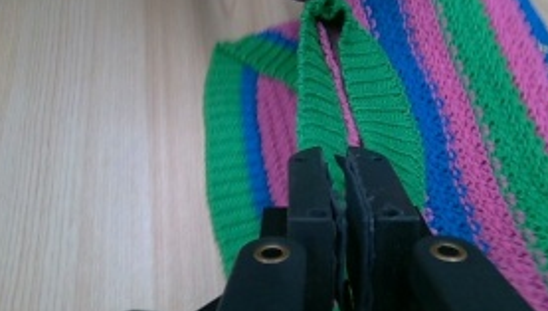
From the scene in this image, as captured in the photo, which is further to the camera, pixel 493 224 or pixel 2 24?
pixel 2 24

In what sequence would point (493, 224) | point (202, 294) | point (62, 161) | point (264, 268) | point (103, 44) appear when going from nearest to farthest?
point (264, 268), point (493, 224), point (202, 294), point (62, 161), point (103, 44)

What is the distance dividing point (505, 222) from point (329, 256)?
84 mm

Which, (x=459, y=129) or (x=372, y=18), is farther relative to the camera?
(x=372, y=18)

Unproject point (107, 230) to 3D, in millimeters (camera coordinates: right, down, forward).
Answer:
(-62, 28, 166)

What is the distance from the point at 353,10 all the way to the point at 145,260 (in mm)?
143

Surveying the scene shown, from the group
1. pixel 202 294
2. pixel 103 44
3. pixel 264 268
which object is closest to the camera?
pixel 264 268

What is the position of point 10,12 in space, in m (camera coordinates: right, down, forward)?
(-0.137, -0.075, 0.232)

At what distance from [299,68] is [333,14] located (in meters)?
0.027

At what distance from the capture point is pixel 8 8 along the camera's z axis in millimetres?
233

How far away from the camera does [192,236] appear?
0.162 metres

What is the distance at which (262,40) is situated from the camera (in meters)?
0.201

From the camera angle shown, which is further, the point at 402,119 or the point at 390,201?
the point at 402,119

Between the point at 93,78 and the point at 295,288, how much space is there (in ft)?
0.585

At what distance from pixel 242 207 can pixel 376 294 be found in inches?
3.75

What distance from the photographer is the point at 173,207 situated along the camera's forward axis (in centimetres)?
16.9

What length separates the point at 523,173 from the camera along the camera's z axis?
13.9cm

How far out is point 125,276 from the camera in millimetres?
157

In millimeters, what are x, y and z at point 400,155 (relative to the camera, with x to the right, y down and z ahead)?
(46, 0, 154)

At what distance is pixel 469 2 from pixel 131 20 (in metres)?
0.167

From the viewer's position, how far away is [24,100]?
0.659 ft

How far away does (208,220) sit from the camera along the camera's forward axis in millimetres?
165

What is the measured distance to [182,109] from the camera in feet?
0.628
